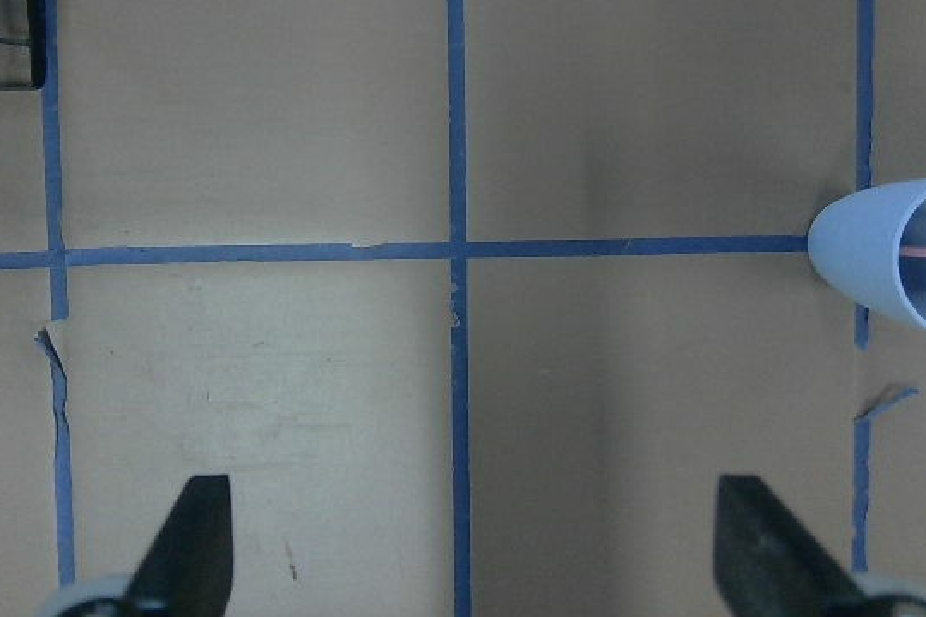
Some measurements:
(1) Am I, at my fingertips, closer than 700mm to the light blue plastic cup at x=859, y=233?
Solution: yes
